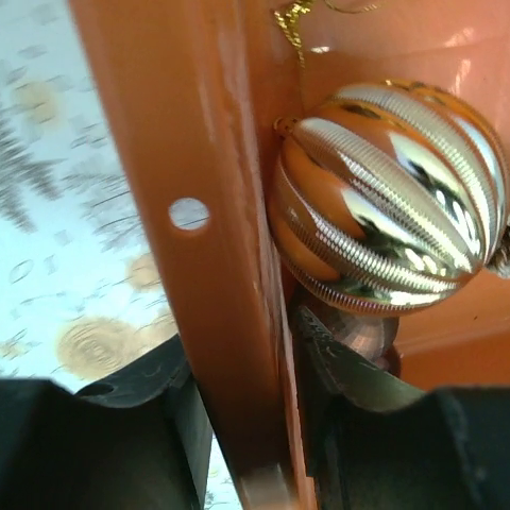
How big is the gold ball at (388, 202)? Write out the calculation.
Physical size: about 7.0 cm
Edges: (361, 312), (419, 82)
Size in the image = sqrt((419 - 361)^2 + (312 - 82)^2) = 237 px
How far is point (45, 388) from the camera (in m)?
0.034
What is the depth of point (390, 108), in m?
0.113
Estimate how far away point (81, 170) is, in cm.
16.2
